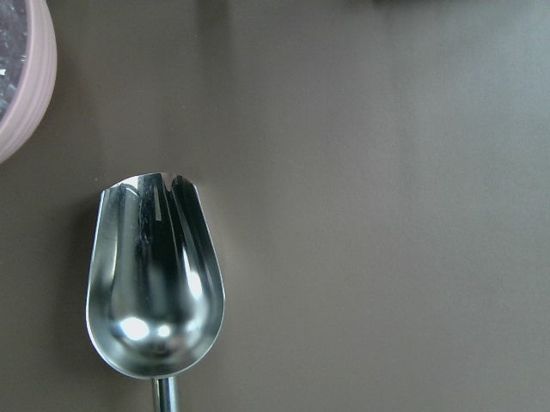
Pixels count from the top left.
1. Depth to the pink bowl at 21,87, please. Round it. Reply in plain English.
Estimated at 0.22m.
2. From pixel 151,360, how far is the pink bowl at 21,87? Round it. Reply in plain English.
0.20m
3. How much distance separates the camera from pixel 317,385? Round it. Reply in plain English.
About 0.33m.
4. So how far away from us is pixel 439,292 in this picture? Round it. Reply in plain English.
About 0.33m.
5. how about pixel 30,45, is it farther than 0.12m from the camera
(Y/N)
Y
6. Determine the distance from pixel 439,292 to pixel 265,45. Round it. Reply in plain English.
Roughly 0.25m in a straight line.
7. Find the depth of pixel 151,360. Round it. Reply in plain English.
Looks like 0.29m.
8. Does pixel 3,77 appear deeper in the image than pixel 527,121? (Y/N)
N
